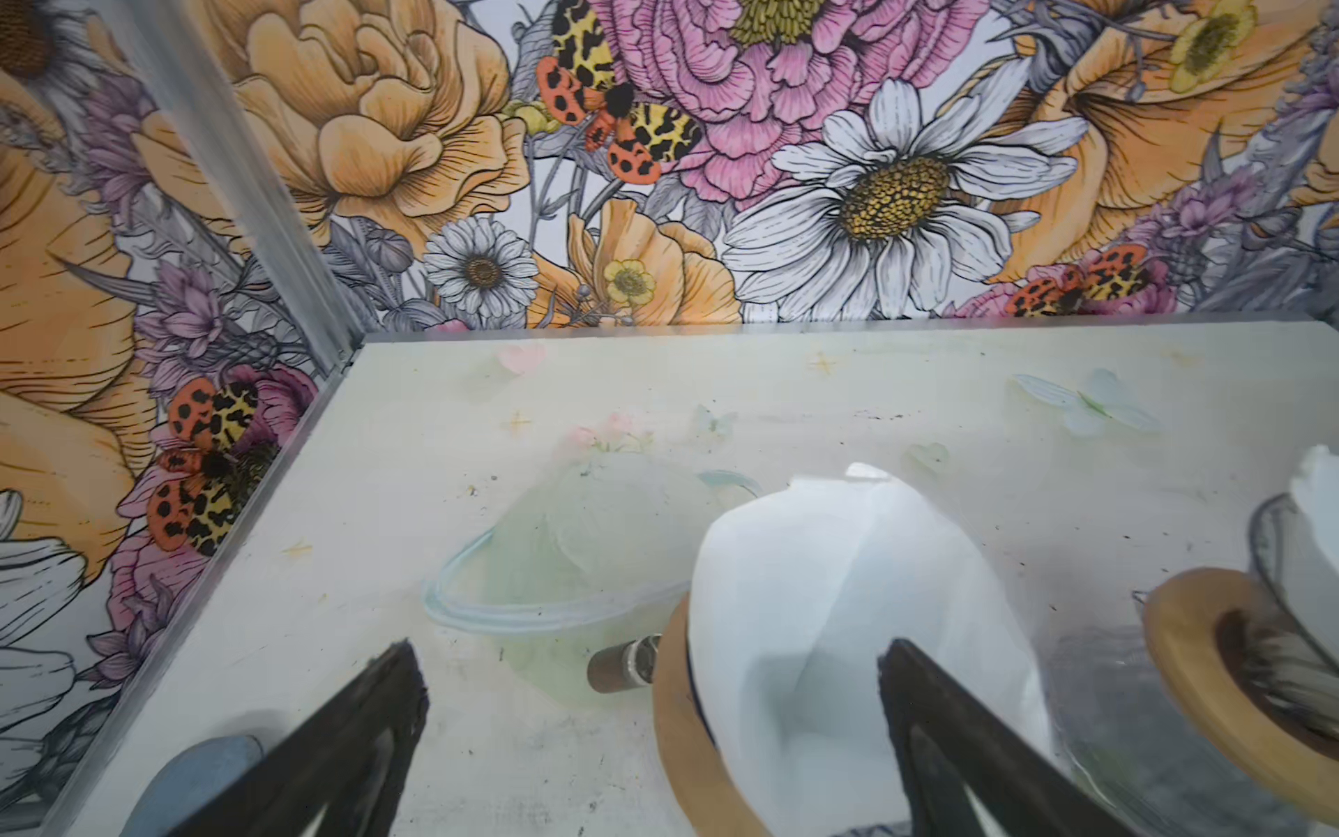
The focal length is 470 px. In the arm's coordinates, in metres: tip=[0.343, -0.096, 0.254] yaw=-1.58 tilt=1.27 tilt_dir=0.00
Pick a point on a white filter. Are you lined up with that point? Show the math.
White filter: pixel (834, 568)
Spot straight below the gripper: (658, 833)
Gap right in the picture: about 0.069 m
Gap up in the picture: about 0.056 m
Picture right, in the arm's axes = (cos(yaw), sin(yaw)) = (cos(-1.58), sin(-1.58)) = (-0.009, -1.000)
Picture up, in the arm's axes = (-sin(yaw), cos(yaw)) = (1.000, -0.009)
Move = gap right * picture right + gap up * picture up = 0.069 * (-0.009, -1.000) + 0.056 * (1.000, -0.009) = (0.055, -0.070) m
Goal = tip + move = (0.343, -0.096) + (0.055, -0.070) = (0.398, -0.166) m
Length of the move = sqrt(0.055^2 + (-0.070)^2) = 0.089 m
Lined up (within 0.02 m)? 0.089 >= 0.02, so no
